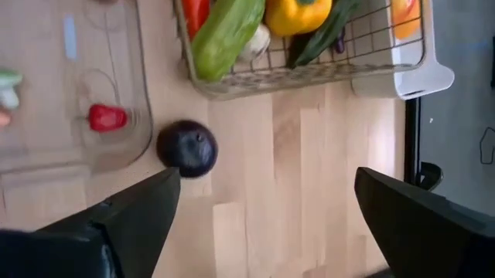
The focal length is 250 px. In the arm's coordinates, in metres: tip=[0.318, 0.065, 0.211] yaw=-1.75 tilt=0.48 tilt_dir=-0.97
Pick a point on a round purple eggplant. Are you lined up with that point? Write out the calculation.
Round purple eggplant: pixel (187, 147)
Going straight down, the gripper lands at: (201, 153)
Offset right in the image ~ -0.014 m
Offset up in the image ~ 0.007 m
Image right, in the arm's axes = (cos(yaw), sin(yaw)) = (cos(-1.75), sin(-1.75)) = (-0.178, -0.984)
Image up, in the arm's axes = (-sin(yaw), cos(yaw)) = (0.984, -0.178)
Move = offset right * image right + offset up * image up = -0.014 * (-0.178, -0.984) + 0.007 * (0.984, -0.178) = (0.009, 0.013) m
Goal = tip + move = (0.318, 0.065) + (0.009, 0.013) = (0.327, 0.078) m
Length of the move = sqrt(0.009**2 + 0.013**2) = 0.016 m
Lined up (within 0.02 m)? 0.016 < 0.02, so yes
